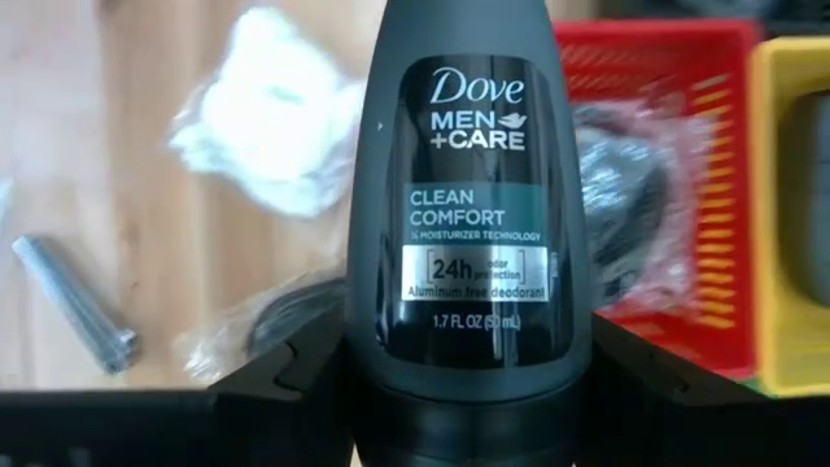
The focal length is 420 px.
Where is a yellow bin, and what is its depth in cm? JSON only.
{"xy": [791, 64], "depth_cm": 18.5}
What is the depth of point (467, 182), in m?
0.071
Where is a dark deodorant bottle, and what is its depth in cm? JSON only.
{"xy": [468, 305], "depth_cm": 7.0}
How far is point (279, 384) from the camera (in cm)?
6.0
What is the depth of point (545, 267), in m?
0.073
